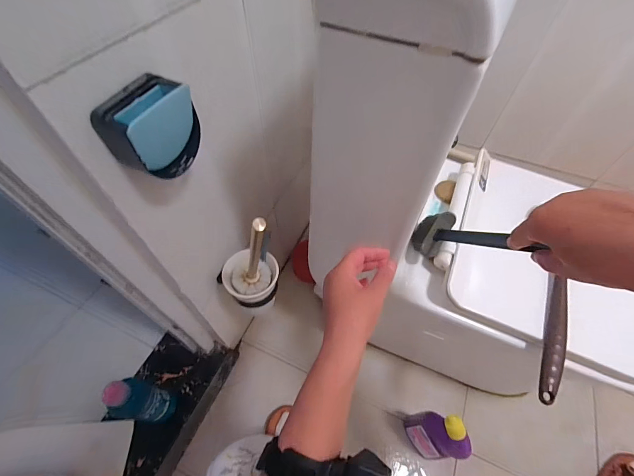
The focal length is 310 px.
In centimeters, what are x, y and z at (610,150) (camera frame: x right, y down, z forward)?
(74.5, -22.0, 77.8)

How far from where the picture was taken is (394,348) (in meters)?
0.83

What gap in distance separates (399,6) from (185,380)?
80.3cm

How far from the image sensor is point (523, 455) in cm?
68.6

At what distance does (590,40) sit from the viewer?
0.62 metres

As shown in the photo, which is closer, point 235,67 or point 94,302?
point 235,67

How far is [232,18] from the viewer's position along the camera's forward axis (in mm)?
410

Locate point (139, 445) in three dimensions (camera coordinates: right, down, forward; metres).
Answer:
(-0.372, 0.433, 0.643)

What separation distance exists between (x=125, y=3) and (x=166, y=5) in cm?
5.0

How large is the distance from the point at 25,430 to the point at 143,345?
31.0 centimetres

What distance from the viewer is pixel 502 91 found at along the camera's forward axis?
2.458 feet

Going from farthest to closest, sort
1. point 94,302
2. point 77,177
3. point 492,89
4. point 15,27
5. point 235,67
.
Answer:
1. point 94,302
2. point 492,89
3. point 235,67
4. point 77,177
5. point 15,27

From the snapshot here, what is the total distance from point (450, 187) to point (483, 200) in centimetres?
6.5

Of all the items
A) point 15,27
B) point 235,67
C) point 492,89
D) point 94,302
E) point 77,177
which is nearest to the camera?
point 15,27

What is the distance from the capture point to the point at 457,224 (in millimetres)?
522

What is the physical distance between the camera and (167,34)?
0.33 metres

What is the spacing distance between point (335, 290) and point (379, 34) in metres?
0.22

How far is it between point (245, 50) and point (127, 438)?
2.547 ft

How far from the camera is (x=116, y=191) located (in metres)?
0.34

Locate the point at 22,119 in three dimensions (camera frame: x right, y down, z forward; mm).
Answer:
(-255, -103, 265)

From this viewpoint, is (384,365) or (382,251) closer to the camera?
(382,251)

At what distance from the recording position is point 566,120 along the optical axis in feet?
2.49

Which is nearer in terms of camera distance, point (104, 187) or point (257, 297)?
point (104, 187)
